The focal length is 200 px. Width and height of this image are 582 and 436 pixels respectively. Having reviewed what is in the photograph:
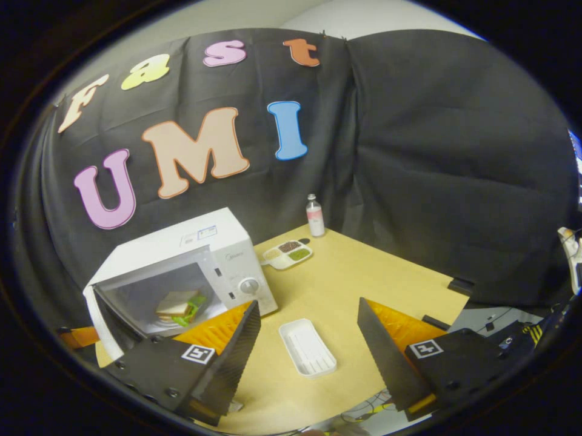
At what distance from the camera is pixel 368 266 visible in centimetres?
53.6

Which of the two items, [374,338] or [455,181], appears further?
[455,181]

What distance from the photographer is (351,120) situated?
0.815 metres

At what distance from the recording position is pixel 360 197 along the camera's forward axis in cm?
101.1

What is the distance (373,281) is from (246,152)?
66.7cm

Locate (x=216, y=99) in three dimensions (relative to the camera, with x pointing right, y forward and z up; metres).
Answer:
(-0.291, 0.550, 0.509)

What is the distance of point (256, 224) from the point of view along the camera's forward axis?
81.0 centimetres

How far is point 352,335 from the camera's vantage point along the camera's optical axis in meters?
0.321

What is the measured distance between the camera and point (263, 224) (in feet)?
2.708

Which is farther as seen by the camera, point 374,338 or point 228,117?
point 228,117

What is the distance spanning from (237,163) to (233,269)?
1.615ft

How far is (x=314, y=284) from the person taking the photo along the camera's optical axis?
0.517m

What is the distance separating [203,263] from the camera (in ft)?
1.150

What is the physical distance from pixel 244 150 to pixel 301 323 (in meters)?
0.670

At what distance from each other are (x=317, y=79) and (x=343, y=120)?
0.283 meters

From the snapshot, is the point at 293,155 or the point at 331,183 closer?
the point at 293,155

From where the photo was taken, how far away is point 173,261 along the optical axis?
0.315 m

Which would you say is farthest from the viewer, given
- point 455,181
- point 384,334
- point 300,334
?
point 455,181

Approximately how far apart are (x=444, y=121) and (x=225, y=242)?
915mm

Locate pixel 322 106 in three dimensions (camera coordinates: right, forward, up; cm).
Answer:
(13.5, 74.8, 59.5)

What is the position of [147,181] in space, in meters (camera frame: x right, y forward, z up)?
(-0.524, 0.541, 0.154)

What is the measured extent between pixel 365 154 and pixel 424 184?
34.9 centimetres

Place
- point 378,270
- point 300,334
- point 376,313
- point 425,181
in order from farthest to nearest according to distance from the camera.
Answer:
point 425,181, point 378,270, point 300,334, point 376,313
